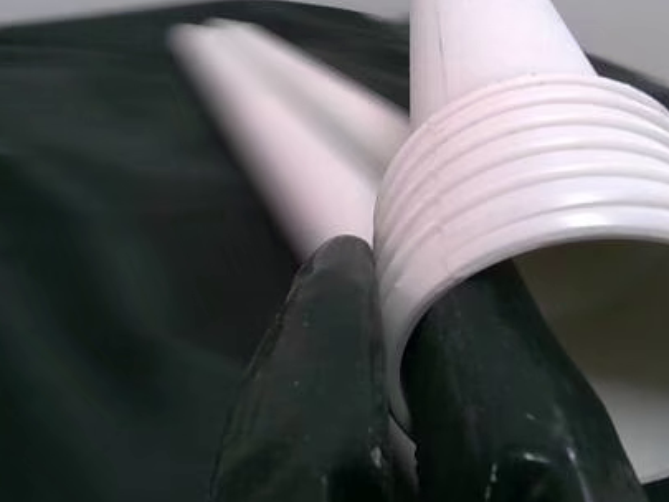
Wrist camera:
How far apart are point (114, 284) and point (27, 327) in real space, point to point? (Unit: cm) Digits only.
2.7
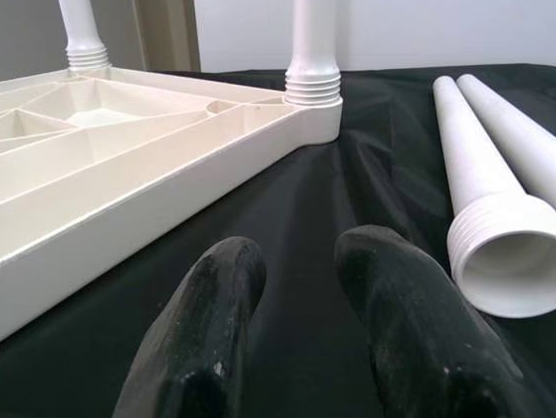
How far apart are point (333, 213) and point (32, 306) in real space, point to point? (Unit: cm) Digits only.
15.5
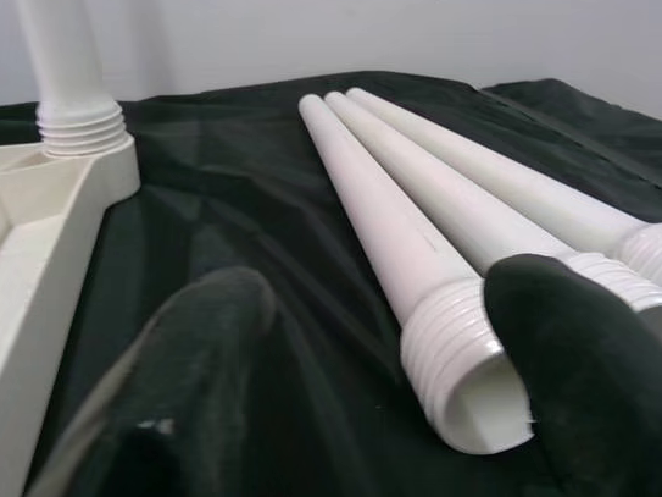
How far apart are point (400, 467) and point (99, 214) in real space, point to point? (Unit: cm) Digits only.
23.8
